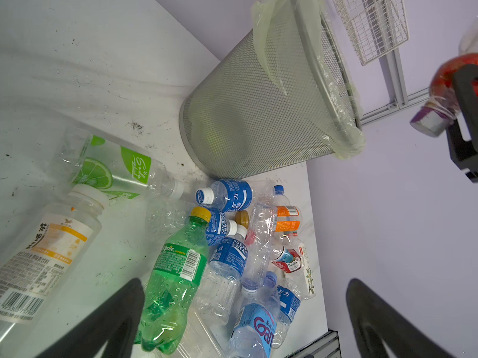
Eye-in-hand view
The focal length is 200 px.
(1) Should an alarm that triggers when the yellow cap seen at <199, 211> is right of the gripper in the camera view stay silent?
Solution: yes
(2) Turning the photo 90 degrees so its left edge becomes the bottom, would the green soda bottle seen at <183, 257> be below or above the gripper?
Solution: below
